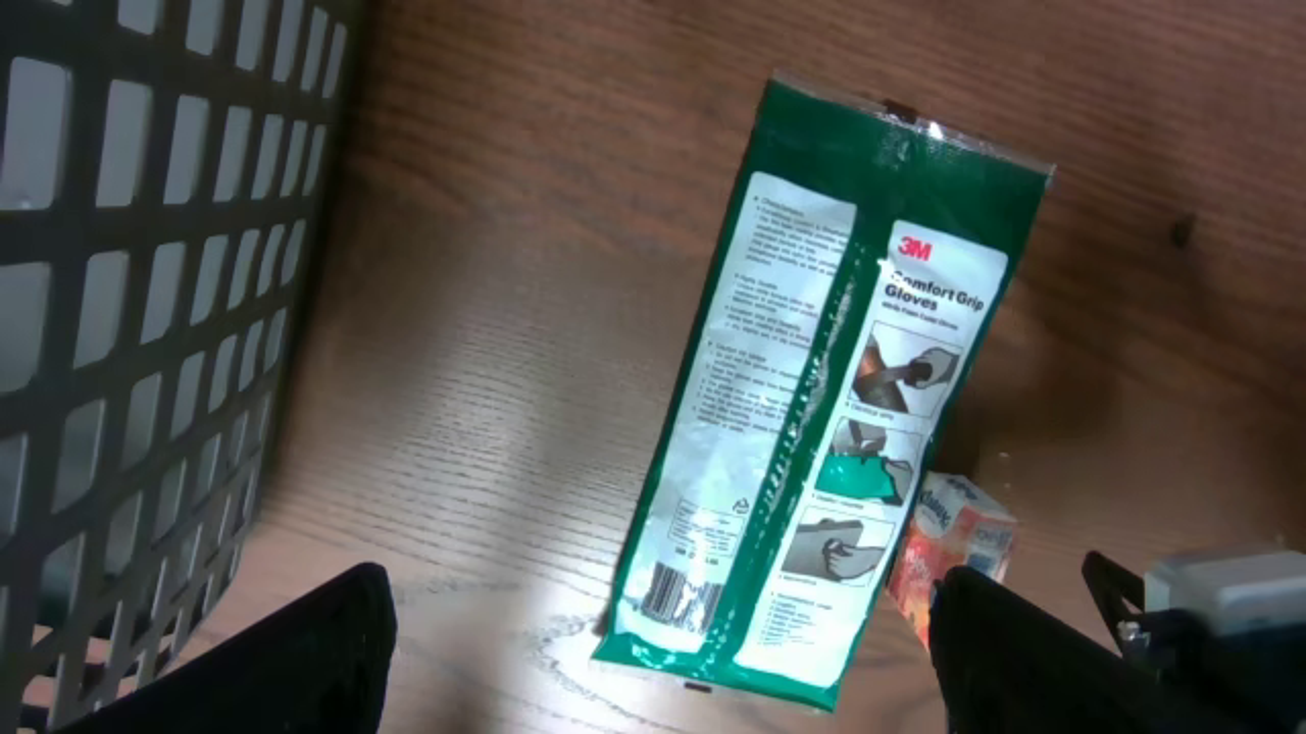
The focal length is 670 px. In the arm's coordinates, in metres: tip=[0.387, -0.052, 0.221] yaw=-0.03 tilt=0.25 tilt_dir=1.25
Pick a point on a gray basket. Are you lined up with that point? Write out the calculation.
Gray basket: at (170, 94)
Going straight down, the gripper lands at: (620, 334)
Error right in the picture ≈ -0.103 m
Error up in the picture ≈ 0.081 m
Picture right, in the arm's axes = (cos(yaw), sin(yaw)) = (cos(-0.03), sin(-0.03)) = (1.000, -0.030)
Picture up, in the arm's axes = (-sin(yaw), cos(yaw)) = (0.030, 1.000)
Move = error right · picture right + error up · picture up = -0.103 · (1.000, -0.030) + 0.081 · (0.030, 1.000) = (-0.101, 0.084) m
Target = tip + move = (0.387, -0.052) + (-0.101, 0.084) = (0.286, 0.032) m
Length of the move = √((-0.101)² + 0.084²) = 0.131 m
Lined up (within 0.02 m)? 0.131 ≥ 0.02, so no
